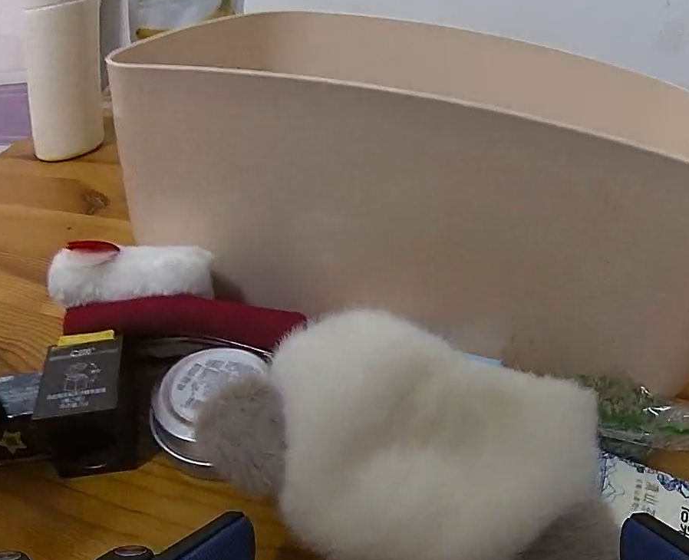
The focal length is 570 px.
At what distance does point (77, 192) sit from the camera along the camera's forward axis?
387 millimetres

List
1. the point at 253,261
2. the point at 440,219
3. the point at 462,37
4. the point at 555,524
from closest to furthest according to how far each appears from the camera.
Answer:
1. the point at 555,524
2. the point at 440,219
3. the point at 253,261
4. the point at 462,37

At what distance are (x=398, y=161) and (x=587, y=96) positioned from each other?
21.1 centimetres

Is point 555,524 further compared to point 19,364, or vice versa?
point 19,364

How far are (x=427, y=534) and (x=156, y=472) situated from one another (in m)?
0.10

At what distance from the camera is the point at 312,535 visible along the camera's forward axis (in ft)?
0.47

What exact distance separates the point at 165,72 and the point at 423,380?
0.14 metres

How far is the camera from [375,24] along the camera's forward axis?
353mm

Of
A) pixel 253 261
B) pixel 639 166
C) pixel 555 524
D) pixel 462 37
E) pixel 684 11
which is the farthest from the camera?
pixel 684 11

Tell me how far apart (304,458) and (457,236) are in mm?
92

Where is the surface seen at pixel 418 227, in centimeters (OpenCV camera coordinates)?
(2.5, -1.8, 19.7)

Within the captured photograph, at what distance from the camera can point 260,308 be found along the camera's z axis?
22.0 centimetres

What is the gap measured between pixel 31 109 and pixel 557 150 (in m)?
0.43

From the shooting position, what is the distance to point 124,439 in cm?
18.3

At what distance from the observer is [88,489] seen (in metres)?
0.18

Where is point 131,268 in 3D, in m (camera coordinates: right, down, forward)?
(-0.083, -0.007, 0.214)

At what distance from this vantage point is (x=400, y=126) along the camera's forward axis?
17.8 centimetres

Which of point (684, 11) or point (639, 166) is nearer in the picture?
point (639, 166)

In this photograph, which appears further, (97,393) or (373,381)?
(97,393)

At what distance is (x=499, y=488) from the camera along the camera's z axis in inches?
5.47

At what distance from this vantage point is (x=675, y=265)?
0.574ft

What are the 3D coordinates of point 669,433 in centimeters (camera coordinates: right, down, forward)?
(10.9, 4.9, 16.6)

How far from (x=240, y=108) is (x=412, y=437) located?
0.12m
